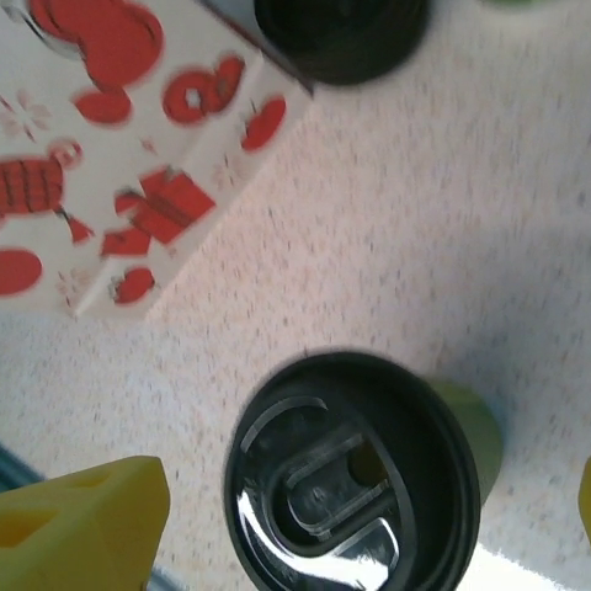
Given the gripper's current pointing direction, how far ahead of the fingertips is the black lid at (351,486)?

~33 mm

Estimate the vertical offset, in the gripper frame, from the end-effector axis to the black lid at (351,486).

down: 38 mm

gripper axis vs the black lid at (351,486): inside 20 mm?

no

